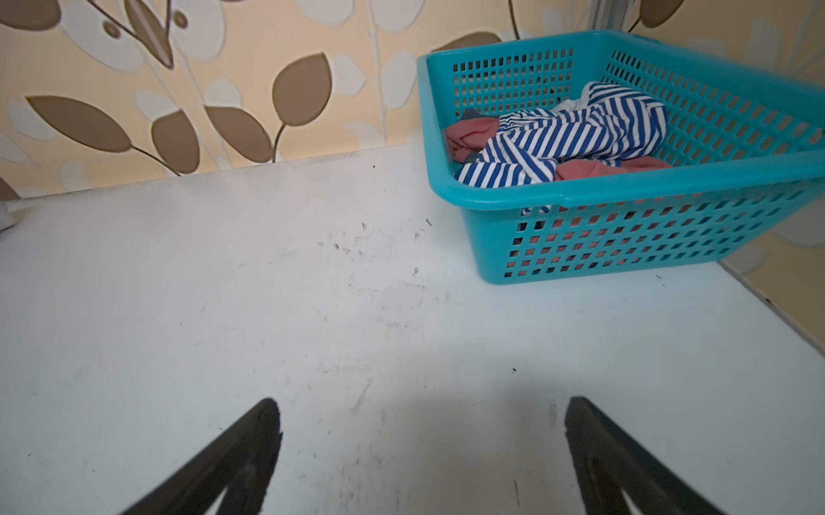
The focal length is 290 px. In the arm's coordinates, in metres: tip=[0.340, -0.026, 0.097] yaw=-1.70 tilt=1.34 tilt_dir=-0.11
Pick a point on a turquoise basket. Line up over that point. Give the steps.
Turquoise basket: pixel (580, 193)
Spot straight below the gripper: (432, 488)
Error right in the picture ~ 0.081 m
Error up in the picture ~ 0.083 m
Picture right, in the arm's axes = (cos(yaw), sin(yaw)) = (cos(-1.70), sin(-1.70)) = (-0.129, -0.992)
Picture up, in the arm's axes = (-sin(yaw), cos(yaw)) = (0.992, -0.129)
Move = error right * picture right + error up * picture up = 0.081 * (-0.129, -0.992) + 0.083 * (0.992, -0.129) = (0.072, -0.091) m
New position = tip + move = (0.340, -0.026) + (0.072, -0.091) = (0.412, -0.117) m
Length of the move = sqrt(0.072**2 + (-0.091)**2) = 0.116 m
Lined up to begin with (within 0.02 m)? 0.116 >= 0.02, so no
